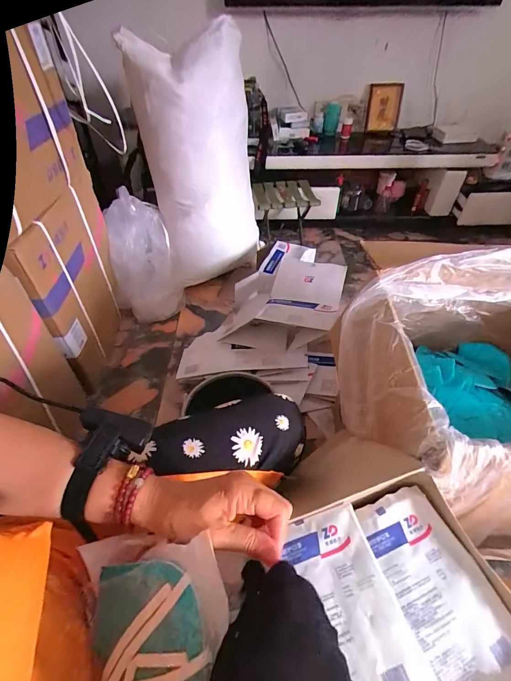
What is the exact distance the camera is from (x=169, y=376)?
3.912 ft

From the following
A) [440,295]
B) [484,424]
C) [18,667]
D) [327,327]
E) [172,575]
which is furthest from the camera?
[327,327]

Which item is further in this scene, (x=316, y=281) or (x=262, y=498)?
(x=316, y=281)

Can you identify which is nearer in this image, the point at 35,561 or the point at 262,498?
the point at 35,561

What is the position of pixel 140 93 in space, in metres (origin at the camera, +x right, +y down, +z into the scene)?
(-0.377, -0.813, 1.096)

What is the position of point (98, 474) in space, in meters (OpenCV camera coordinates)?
(-0.146, 0.124, 0.310)

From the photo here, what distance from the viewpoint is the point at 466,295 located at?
68.6 centimetres

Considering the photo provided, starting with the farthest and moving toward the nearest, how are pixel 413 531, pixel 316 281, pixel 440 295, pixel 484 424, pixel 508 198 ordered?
pixel 508 198, pixel 316 281, pixel 440 295, pixel 484 424, pixel 413 531

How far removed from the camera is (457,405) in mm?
601

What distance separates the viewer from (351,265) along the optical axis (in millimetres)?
1623

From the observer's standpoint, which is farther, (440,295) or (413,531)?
(440,295)

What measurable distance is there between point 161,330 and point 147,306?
0.349 ft

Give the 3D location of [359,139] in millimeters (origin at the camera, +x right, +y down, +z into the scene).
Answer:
(524, -1008, 1675)

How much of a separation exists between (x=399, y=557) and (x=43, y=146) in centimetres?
114.0

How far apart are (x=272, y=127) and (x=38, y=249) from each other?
122.7 centimetres

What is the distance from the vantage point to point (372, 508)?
1.385 ft

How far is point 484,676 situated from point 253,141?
1.649m

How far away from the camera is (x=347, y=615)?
334 millimetres

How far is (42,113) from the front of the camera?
0.827 meters

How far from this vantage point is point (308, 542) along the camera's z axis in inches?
14.98

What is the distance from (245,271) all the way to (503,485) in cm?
127.8

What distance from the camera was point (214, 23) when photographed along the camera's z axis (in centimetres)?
98.5

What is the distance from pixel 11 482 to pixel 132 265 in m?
1.113
